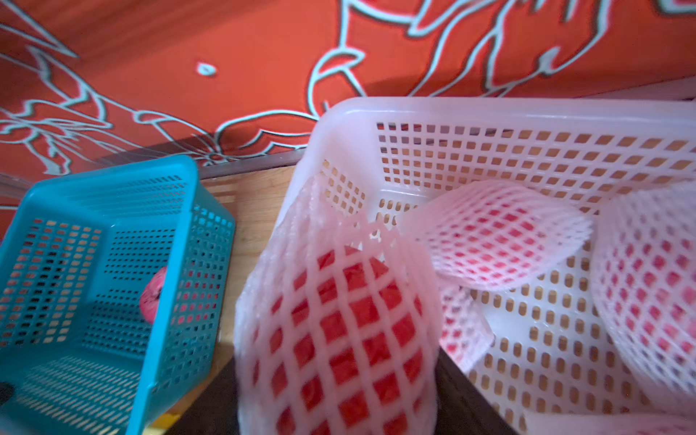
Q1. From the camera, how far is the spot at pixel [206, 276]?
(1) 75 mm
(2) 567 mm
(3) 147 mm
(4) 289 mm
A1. 4

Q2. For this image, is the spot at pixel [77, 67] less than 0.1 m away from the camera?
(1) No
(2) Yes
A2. 1

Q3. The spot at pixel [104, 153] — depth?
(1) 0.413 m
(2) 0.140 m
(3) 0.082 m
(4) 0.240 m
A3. 1

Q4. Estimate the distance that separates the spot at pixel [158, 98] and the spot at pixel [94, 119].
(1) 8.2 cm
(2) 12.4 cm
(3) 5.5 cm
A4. 2

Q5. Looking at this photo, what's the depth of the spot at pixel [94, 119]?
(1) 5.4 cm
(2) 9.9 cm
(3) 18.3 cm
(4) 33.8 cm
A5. 4

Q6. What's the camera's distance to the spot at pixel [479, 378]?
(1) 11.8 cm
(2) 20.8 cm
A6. 2

